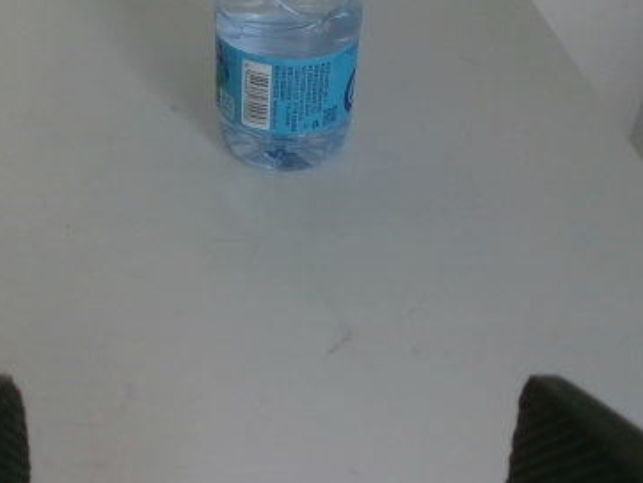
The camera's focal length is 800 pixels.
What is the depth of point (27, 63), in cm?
46.0
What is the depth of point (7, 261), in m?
0.32
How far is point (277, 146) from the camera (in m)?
0.36
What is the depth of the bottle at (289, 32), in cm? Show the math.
Physical span ≈ 6.0 cm
Edges: (217, 32), (357, 32)
Span in the image = 357 − 217 = 140 px
Distance = focal length × physical span / span in the image = 800 × 6.0 / 140 = 34.3 cm
